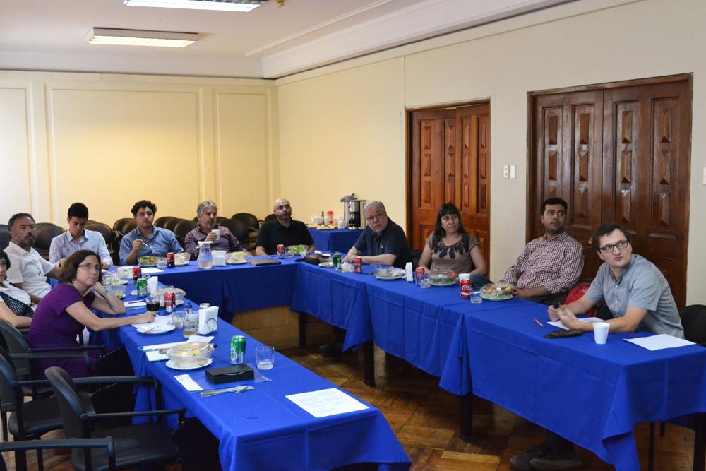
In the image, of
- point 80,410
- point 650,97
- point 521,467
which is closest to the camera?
point 80,410

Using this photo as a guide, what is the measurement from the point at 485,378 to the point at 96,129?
24.5 feet

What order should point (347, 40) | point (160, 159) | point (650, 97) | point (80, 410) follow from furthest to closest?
point (160, 159)
point (347, 40)
point (650, 97)
point (80, 410)

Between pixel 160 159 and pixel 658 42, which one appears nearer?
pixel 658 42

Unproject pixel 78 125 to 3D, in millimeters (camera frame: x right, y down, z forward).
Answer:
(-3664, -1468, 9430)

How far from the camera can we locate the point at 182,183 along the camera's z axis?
1012cm

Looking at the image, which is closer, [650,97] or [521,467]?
[521,467]

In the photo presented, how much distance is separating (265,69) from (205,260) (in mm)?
5310

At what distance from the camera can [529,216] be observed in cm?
624

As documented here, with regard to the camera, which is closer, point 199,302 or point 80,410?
point 80,410

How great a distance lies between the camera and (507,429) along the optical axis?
4.12 meters

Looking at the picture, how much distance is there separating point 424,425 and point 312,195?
19.6 ft

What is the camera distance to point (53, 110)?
9.27m

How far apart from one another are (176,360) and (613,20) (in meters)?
4.16

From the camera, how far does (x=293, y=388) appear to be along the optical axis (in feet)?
9.27

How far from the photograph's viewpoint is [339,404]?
8.61ft

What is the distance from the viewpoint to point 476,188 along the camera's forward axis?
7023mm

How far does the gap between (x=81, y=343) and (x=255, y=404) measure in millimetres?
2169

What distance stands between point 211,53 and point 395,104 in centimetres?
309

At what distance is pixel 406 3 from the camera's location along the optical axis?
6.80m

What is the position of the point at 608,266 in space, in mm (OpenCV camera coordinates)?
(1339, 163, 3713)

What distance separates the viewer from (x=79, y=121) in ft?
30.9

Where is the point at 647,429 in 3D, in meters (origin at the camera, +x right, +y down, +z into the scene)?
(1.72, 1.14, 4.14)
